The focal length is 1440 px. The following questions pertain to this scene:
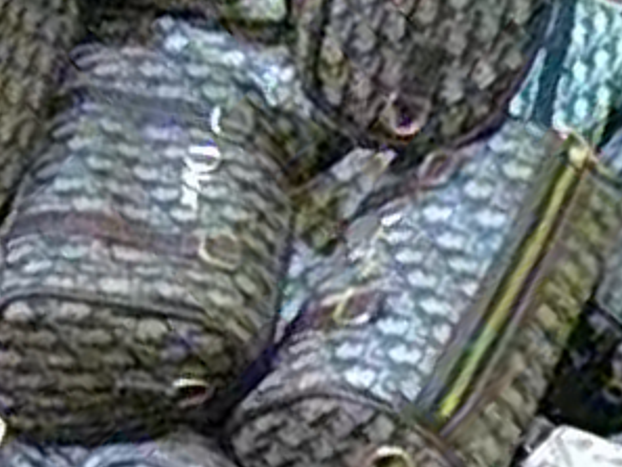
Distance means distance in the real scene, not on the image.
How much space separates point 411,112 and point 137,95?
6.55 inches

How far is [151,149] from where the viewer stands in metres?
0.818

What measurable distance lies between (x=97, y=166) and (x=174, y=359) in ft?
0.412

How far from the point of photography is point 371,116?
2.640 ft

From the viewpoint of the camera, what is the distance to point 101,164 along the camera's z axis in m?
0.799

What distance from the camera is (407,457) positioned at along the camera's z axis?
0.715 meters

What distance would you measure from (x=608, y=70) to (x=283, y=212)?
0.401 metres

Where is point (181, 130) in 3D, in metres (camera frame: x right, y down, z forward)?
(-0.076, -0.060, 0.836)

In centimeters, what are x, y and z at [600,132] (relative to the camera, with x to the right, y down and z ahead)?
(22.6, -8.0, 115.3)

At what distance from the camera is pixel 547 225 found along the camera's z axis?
0.783 m

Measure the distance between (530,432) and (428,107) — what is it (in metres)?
0.182

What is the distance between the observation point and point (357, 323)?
746 mm

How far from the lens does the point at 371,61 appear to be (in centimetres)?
78.5

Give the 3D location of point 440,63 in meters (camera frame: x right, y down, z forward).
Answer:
(0.070, -0.092, 0.784)

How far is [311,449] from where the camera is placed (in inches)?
29.57

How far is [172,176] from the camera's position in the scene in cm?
80.7

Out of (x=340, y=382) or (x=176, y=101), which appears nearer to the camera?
(x=340, y=382)

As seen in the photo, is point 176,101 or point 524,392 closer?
point 524,392

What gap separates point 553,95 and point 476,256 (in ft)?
1.205

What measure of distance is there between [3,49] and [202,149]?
12.9 cm
